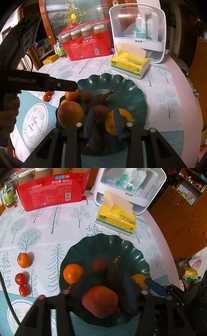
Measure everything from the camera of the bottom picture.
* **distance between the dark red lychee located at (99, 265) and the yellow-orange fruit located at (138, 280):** 0.100 metres
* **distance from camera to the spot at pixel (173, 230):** 1.224 metres
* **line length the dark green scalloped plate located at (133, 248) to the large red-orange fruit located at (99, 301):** 0.182 metres
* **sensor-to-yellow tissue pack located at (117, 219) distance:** 0.258 metres
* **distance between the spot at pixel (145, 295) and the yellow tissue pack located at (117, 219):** 0.234 metres
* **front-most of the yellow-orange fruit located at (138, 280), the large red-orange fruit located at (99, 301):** the large red-orange fruit
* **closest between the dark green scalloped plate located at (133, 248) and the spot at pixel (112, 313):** the spot at pixel (112, 313)
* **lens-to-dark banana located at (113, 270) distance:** 0.193 metres
